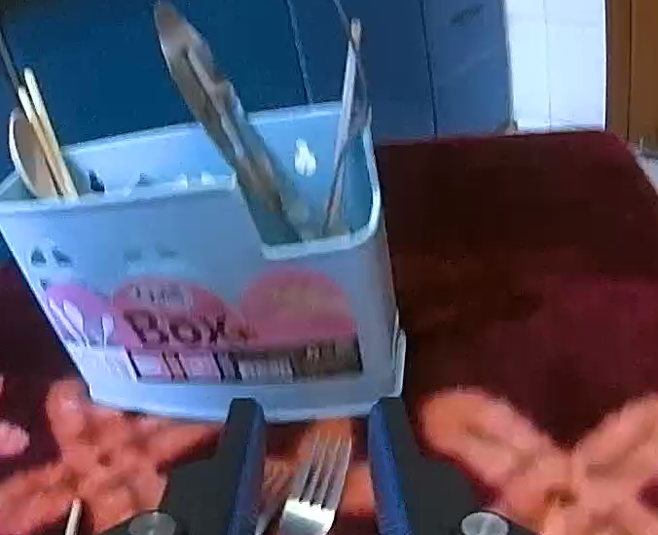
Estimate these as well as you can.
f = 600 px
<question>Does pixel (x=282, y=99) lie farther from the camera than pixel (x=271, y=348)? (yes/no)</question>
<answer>yes</answer>
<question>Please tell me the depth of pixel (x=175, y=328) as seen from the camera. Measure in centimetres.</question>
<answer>approx. 28.1 cm</answer>
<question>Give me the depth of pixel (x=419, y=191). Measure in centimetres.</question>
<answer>approx. 46.3 cm</answer>
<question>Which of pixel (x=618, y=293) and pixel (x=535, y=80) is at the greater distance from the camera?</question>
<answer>pixel (x=535, y=80)</answer>
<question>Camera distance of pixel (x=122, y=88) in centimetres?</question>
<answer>approx. 76.6 cm</answer>
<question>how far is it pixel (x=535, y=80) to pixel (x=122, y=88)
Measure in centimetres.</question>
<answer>approx. 121.6 cm</answer>
